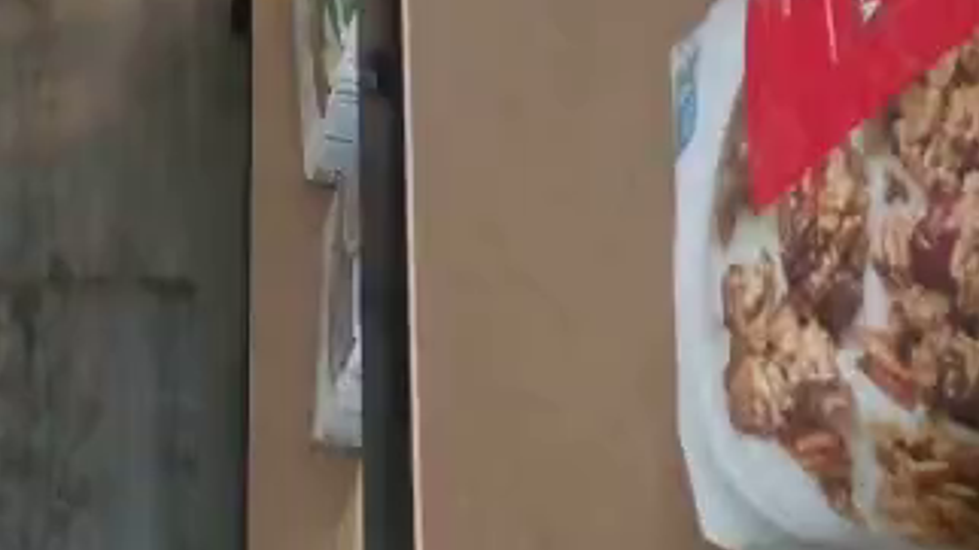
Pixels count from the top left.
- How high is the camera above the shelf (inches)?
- 11.3 inches
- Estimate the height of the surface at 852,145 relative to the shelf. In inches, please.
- 2.8 inches
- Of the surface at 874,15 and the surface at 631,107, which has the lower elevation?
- the surface at 631,107
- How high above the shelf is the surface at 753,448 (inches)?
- 1.1 inches
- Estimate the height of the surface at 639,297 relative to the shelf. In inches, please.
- 0.0 inches
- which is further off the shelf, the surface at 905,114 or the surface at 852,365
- the surface at 905,114
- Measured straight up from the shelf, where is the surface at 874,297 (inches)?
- 2.7 inches
